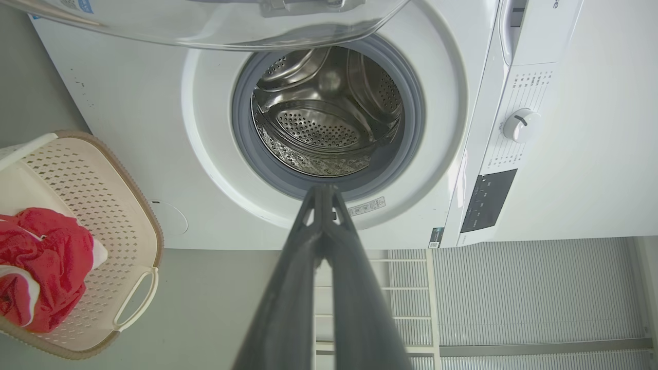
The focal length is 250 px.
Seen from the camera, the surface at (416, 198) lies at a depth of 0.520 m.
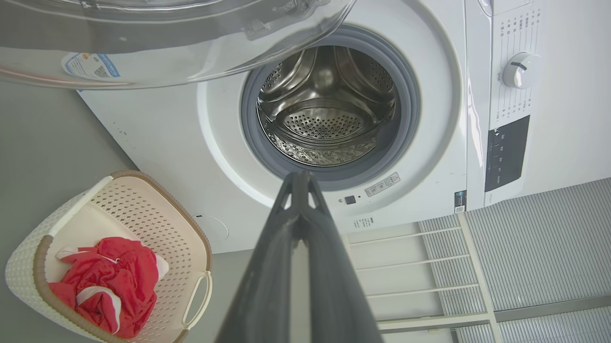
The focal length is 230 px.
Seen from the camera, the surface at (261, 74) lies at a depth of 0.423 m.
